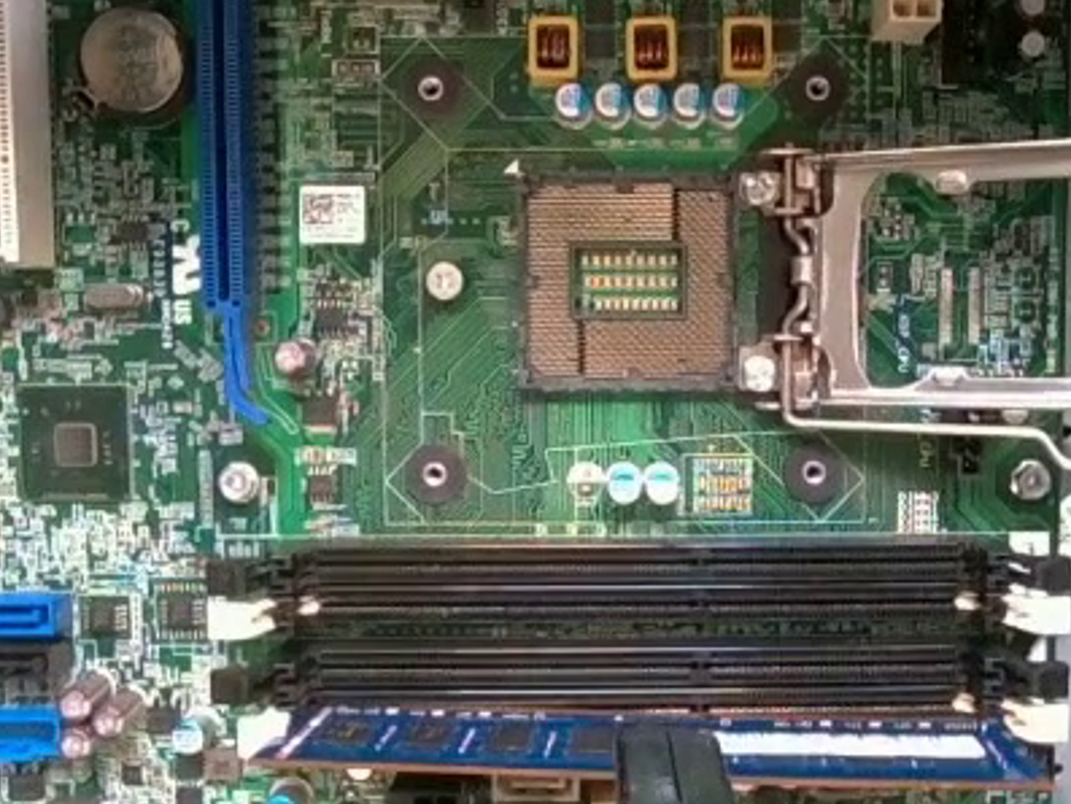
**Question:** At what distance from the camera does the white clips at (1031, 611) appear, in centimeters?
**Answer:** About 19.8 cm

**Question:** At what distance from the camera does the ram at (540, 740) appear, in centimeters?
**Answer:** About 19.2 cm

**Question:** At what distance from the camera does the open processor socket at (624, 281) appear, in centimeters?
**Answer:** About 21.0 cm

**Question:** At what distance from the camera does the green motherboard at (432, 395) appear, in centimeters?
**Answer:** About 21.2 cm

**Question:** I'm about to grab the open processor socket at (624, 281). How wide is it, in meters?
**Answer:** About 0.040 m

